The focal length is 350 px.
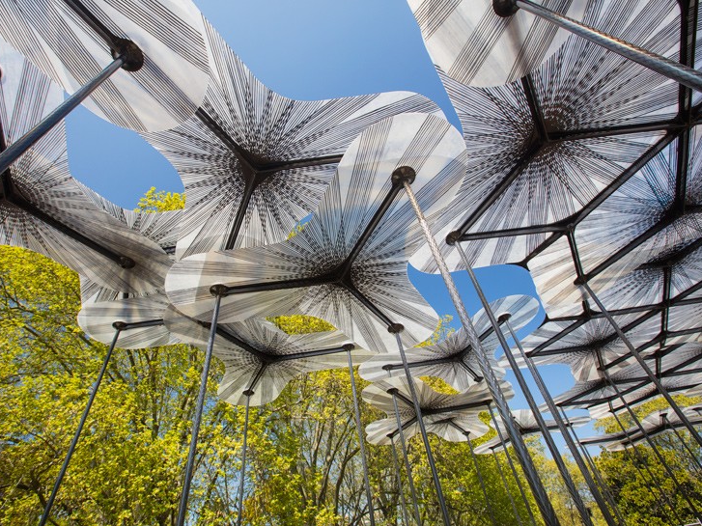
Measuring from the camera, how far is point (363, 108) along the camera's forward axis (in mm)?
4582

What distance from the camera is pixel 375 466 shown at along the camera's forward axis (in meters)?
16.3

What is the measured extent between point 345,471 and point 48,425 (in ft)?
40.2

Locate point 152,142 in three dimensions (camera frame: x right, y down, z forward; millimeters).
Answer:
(-2696, -1632, 4591)

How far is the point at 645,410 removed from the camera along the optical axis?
28.0 meters

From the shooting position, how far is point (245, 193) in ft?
17.9

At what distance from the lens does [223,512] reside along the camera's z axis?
9622 millimetres

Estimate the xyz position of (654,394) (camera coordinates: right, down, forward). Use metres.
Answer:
(13.39, 5.82, 16.04)

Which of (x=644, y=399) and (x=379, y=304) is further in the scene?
(x=644, y=399)

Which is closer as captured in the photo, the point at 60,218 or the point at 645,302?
the point at 60,218

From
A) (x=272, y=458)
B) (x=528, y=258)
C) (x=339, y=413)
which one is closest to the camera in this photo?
(x=528, y=258)

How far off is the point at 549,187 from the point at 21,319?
45.1ft

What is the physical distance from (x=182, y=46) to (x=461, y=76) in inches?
105

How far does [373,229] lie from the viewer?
517cm

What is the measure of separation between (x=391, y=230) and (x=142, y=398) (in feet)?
33.7

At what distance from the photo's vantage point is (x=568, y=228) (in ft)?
22.6

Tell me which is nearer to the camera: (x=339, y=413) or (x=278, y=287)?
(x=278, y=287)

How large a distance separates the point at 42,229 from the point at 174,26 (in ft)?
13.6

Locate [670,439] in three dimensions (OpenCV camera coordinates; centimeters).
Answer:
(2031, 1126, 2312)

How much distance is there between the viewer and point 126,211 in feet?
19.0

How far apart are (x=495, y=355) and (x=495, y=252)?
5611mm

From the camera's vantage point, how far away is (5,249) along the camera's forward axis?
10.2 metres

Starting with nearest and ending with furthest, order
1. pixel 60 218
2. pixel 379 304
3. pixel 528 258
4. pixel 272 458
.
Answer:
pixel 60 218 → pixel 379 304 → pixel 528 258 → pixel 272 458
